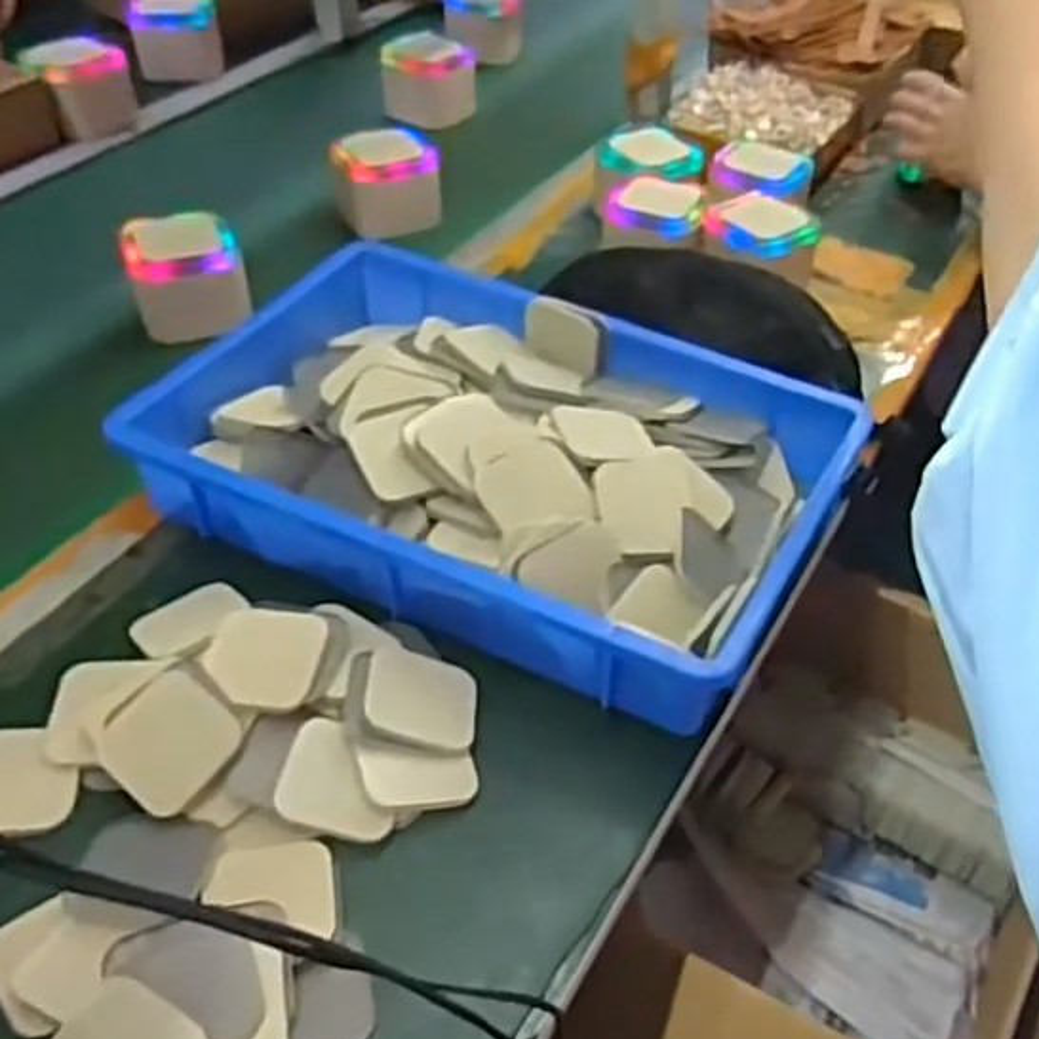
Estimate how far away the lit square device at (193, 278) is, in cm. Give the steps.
Edge pixels: (170, 214), (203, 340)
Actual size ≈ 10.9 cm
Size in the image = √((203 - 170)² + (340 - 214)²) = 130 px
Focal length ≈ 1100 px
Distance from the camera = focal length · actual size / size in the image = 1100 · 10.9 / 130 = 92.2 cm
